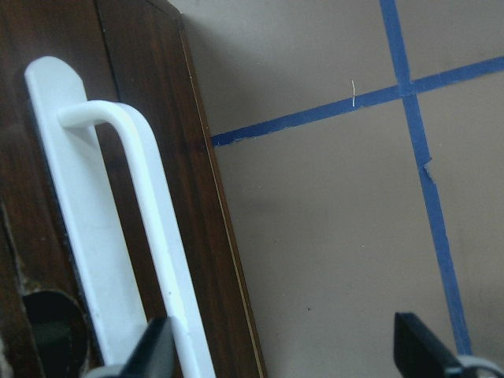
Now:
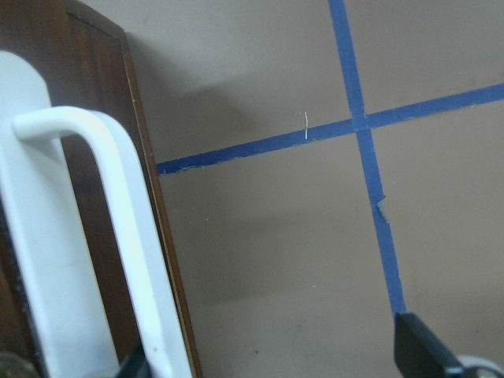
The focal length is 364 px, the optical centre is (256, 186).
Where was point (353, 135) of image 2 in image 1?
[400, 100]
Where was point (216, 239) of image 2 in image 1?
[268, 205]
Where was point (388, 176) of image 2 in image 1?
[434, 138]
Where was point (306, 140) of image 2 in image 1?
[354, 108]
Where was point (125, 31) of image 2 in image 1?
[180, 13]
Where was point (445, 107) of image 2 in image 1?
[490, 69]
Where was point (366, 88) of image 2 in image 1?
[412, 55]
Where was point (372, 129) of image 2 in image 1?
[418, 94]
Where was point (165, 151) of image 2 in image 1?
[219, 124]
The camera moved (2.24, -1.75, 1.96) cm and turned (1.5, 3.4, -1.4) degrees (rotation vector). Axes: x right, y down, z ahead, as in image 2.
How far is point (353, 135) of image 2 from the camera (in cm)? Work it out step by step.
Same point in image 1: (400, 100)
Lens distortion: small
Without the rotation = (400, 100) rotated by (-1.5, -3.4, 1.4) degrees = (377, 115)
Shift in x = 377 - 353 = 24 px
Pixels from centre = 377 - 256 = 121 px
Depth = (focal length · move right - pixels from centre · move ahead) / shift = (364 · 2.24 - 121 · 1.96) / 24 = (815.36 - 237.16) / 24 = 578.2 / 24 = 24.1 cm
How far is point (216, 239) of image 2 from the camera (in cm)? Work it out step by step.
Same point in image 1: (268, 205)
Lens distortion: small
Without the rotation = (268, 205) rotated by (-1.5, -3.4, 1.4) degrees = (246, 215)
Shift in x = 246 - 216 = 30 px
Pixels from centre = 246 - 256 = -10 px
Depth = (focal length · move right - pixels from centre · move ahead) / shift = (364 · 2.24 - (-10) · 1.96) / 30 = (815.36 - (-19.6)) / 30 = 834.96 / 30 = 27.8 cm
